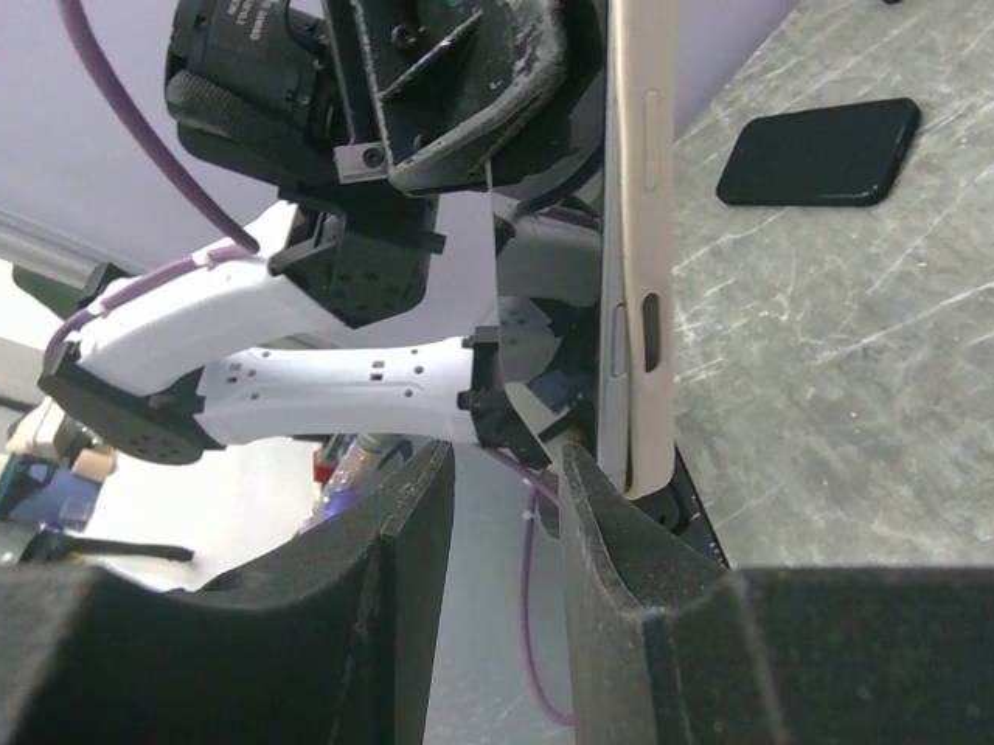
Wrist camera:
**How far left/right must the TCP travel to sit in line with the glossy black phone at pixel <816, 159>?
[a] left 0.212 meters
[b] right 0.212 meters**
[b]

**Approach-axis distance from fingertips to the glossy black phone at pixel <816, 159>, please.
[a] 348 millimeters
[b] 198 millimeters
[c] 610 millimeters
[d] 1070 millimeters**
[a]

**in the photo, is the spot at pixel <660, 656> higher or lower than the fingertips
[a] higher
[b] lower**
[b]

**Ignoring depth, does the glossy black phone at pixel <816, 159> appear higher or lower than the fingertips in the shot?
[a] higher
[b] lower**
[a]

